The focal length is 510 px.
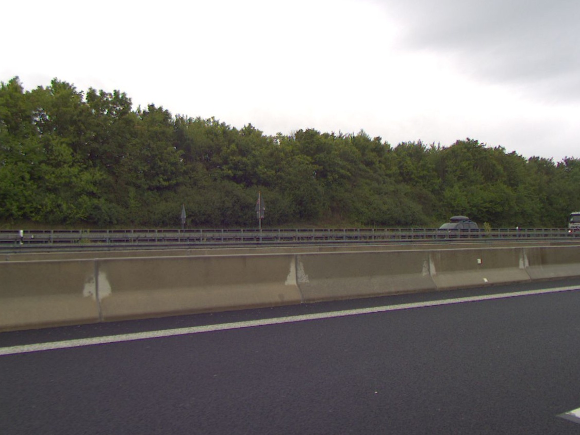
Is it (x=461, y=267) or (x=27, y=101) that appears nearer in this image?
(x=461, y=267)

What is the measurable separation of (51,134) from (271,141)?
81.8ft

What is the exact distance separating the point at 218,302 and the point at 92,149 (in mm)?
41256

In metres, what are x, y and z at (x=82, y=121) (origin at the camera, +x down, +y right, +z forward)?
(-8.75, -19.69, 46.26)

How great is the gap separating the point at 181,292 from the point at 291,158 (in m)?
51.9

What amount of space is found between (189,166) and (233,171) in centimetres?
475

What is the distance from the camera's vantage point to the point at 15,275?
6.14 metres

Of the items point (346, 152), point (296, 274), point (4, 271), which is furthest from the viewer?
point (346, 152)

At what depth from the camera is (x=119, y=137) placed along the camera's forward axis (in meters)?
48.3

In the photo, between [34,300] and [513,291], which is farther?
[513,291]

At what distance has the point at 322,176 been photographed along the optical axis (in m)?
62.8

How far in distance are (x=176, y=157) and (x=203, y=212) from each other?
6.08 metres

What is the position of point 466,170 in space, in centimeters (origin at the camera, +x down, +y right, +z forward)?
(-644, 2489, 7640)

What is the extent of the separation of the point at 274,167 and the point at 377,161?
18516 mm

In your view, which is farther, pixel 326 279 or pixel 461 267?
pixel 461 267

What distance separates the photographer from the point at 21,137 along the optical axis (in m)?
40.9

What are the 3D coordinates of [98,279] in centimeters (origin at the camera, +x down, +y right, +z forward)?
(82, -263, 673)

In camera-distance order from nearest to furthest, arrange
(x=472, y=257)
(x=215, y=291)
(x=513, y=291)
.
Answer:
1. (x=215, y=291)
2. (x=513, y=291)
3. (x=472, y=257)

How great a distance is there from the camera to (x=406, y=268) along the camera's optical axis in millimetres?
10749

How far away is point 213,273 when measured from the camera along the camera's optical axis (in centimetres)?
790

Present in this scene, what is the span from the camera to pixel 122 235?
82.4 feet

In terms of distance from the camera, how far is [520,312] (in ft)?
28.0

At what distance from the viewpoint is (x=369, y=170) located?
68.1 metres
